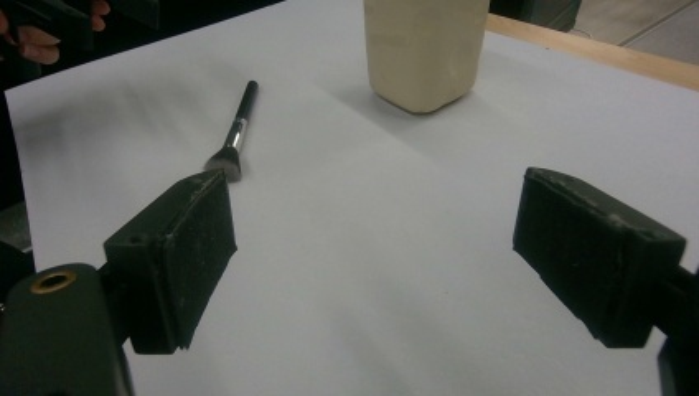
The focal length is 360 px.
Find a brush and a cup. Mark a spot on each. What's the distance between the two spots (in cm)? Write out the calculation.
Brush: pixel (234, 137), depth ≈ 30.7 cm
Cup: pixel (424, 50), depth ≈ 27.4 cm
Difference in the image plane ≈ 16.7 cm
Depth difference = 30.7 − 27.4 = 3.3 cm
Total distance = √(difference in the image plane² + depth difference²) = √(16.7² + 3.3²) = 17.0 cm
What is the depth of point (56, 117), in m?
0.385
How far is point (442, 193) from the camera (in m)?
0.251
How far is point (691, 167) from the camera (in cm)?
24.5
